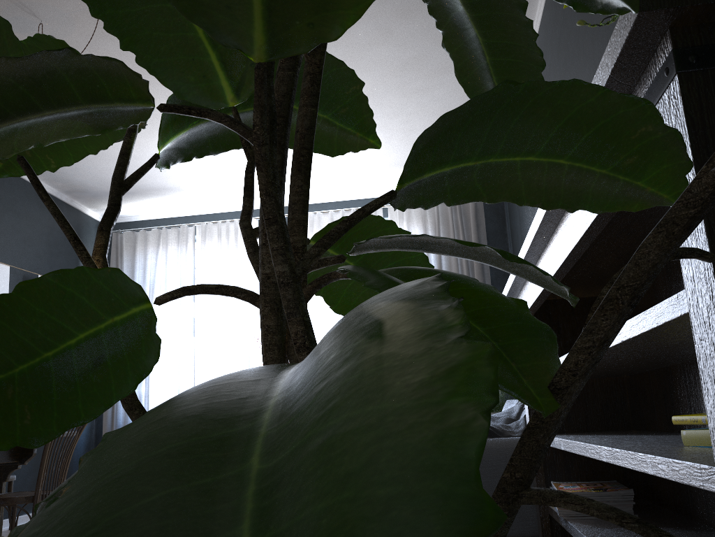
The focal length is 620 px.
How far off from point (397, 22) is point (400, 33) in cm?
12

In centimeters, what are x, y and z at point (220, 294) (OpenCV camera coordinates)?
(-9, 1, 40)

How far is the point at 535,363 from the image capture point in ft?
1.01

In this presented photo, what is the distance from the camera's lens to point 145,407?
608cm

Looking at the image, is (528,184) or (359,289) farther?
(359,289)

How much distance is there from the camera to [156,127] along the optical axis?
4818 mm

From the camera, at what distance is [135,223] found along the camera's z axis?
6.74 metres

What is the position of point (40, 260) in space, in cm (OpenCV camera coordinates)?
(-290, -16, 565)

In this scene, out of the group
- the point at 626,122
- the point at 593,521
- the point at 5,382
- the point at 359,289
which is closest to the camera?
the point at 5,382

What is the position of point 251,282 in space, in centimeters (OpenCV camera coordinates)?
(-106, 4, 617)

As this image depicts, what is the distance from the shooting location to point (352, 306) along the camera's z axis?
646mm

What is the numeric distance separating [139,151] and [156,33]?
508 centimetres

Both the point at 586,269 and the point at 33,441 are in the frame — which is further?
the point at 586,269

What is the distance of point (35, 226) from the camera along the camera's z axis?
222 inches

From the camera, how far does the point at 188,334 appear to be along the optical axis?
6224 millimetres

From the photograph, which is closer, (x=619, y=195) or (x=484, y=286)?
(x=484, y=286)

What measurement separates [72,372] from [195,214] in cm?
651

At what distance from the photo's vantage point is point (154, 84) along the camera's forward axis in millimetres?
4228

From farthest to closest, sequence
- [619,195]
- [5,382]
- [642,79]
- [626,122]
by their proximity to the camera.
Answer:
[642,79], [619,195], [626,122], [5,382]

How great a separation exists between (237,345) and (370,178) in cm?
208

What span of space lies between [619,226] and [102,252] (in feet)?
4.43

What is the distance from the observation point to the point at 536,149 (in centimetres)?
41

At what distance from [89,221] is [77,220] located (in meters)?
0.21
